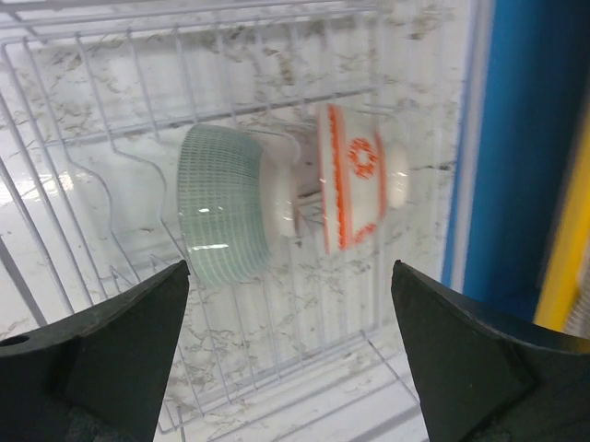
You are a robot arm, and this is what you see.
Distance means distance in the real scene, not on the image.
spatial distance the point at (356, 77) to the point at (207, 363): 327 mm
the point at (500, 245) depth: 497 mm
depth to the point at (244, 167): 211 mm
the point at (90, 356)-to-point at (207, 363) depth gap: 306 mm
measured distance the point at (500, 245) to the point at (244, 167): 431 mm
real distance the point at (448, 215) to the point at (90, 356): 447 mm
